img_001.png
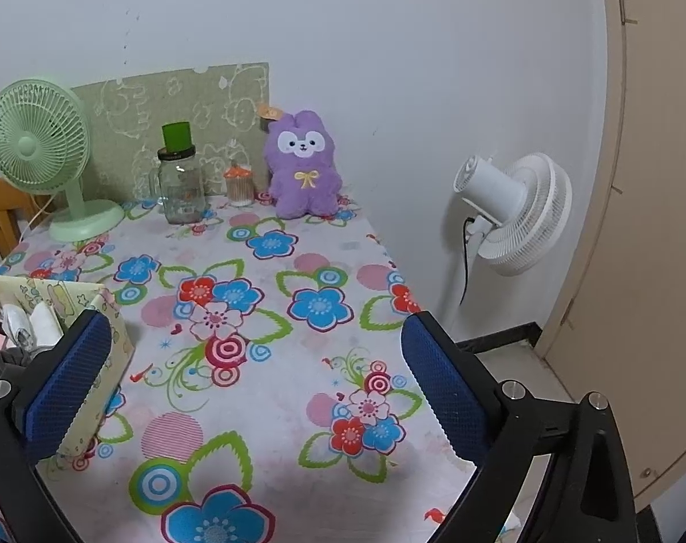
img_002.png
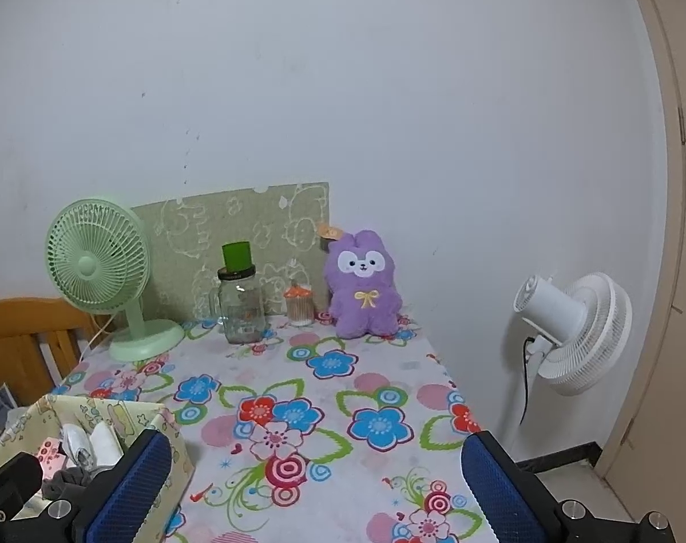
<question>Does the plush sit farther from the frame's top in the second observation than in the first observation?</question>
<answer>yes</answer>
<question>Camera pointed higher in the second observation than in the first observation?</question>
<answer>yes</answer>
